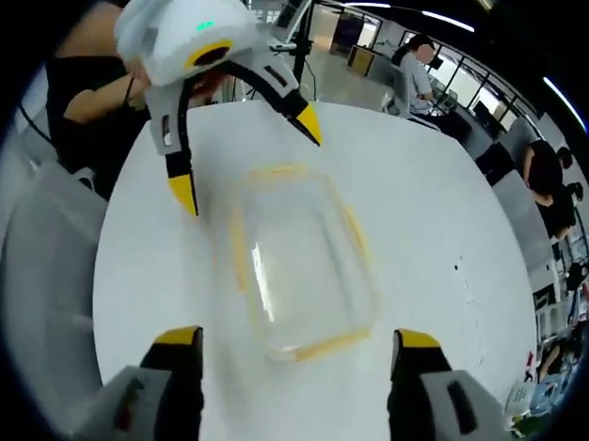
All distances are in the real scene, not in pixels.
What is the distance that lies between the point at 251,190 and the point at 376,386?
0.308 meters

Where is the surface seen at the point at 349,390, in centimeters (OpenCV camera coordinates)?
(6.2, 18.8, 15.3)

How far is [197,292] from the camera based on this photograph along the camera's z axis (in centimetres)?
19.0

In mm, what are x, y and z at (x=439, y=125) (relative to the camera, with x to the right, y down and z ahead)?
(1204, -822, 1179)

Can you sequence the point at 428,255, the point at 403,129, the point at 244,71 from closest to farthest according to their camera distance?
the point at 244,71 → the point at 428,255 → the point at 403,129

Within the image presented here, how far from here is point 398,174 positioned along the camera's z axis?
35.2 cm

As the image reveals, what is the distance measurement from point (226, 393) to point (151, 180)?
325 millimetres

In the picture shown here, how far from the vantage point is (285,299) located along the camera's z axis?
203 millimetres

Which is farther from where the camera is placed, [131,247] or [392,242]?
[392,242]

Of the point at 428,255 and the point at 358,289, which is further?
the point at 428,255

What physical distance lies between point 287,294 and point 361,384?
0.467 feet

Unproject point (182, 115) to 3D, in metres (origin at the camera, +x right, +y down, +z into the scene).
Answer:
(-0.093, -0.090, 0.129)

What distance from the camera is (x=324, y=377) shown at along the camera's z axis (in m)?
0.160

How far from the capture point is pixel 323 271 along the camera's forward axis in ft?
0.744

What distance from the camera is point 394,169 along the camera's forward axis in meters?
0.359

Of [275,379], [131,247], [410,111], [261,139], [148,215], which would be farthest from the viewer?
[410,111]

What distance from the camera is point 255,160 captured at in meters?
0.307

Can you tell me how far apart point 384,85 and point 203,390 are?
4679 millimetres

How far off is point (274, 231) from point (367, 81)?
413.0cm

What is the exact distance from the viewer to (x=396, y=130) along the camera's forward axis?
1.553ft

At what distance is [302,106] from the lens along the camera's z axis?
6.27 inches

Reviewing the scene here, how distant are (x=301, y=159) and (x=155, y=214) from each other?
0.804ft

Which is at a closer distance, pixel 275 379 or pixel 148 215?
pixel 275 379
